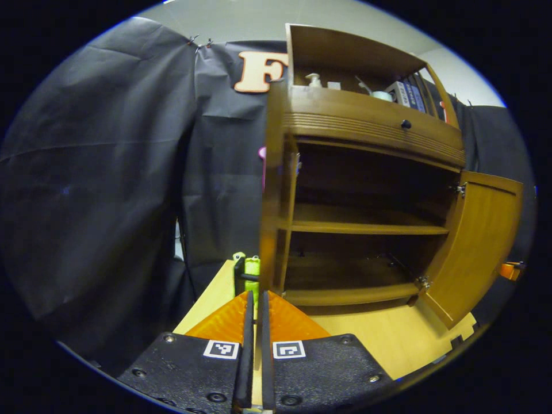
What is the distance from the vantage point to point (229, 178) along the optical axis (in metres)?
0.719

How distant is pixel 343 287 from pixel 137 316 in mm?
708

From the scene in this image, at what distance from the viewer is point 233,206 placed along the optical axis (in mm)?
755

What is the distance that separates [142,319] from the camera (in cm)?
38.7

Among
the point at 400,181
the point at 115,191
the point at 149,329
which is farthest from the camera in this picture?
the point at 400,181

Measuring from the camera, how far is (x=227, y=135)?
0.669 meters

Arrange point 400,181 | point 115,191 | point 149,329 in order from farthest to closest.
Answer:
point 400,181, point 149,329, point 115,191

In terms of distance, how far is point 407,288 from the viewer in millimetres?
478

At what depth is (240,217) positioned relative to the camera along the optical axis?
0.767m

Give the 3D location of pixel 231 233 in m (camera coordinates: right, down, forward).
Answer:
(-0.196, 0.132, 0.787)

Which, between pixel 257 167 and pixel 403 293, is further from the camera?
pixel 257 167

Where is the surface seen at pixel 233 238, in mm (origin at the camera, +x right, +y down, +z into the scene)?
(-187, 159, 793)

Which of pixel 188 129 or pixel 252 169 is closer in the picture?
pixel 188 129

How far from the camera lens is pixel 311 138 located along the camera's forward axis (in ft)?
1.148

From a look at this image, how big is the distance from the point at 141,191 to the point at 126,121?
9.26 inches

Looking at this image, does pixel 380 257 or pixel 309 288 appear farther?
pixel 380 257

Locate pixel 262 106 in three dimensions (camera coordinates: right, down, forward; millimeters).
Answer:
(-48, -472, 658)

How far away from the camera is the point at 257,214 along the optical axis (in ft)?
2.504

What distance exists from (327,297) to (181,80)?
40.19 inches

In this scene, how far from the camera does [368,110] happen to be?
1.037ft

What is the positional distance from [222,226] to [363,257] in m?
0.658

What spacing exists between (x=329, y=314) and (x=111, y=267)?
680 millimetres

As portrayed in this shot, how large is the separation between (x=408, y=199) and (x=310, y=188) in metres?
0.446
